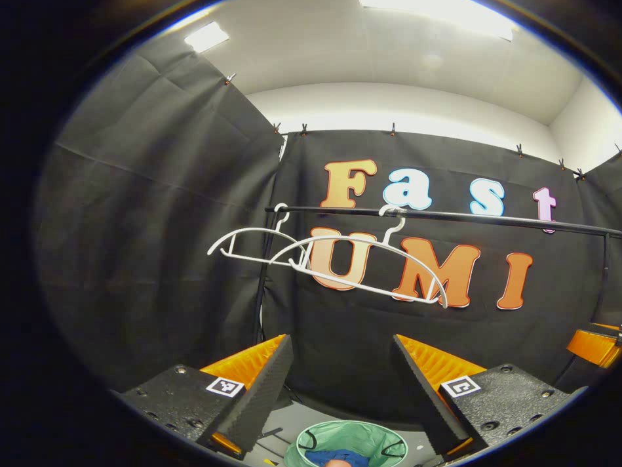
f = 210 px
[request] Guess how far the black rail located at (451, 216) is from the lens. Roughly is fine.
[reply] Approx. 320 mm.
[request] Say the depth of point (471, 195). Roughly is fine.
[reply] Approx. 735 mm.
[request] From the camera, how far is point (433, 333)? Roughly is fine.
[reply] Approx. 697 mm.
[request] I want the one farther from the camera, point (196, 142) or point (354, 81).
[reply] Point (354, 81).
[request] How far is point (174, 308) from where the picture was taken? Roughly is fine.
[reply] Approx. 664 mm.
[request] From the camera's point of view, which is nearer: point (295, 90) or point (436, 113)?
[reply] Point (436, 113).
[request] The black rail located at (451, 216) and point (196, 142): distance? Roughly is fine.
[reply] Approx. 920 mm.
[request] Judging from the image, how far is point (354, 81) from point (471, 195)? Roughly is fine.
[reply] Approx. 1972 mm.
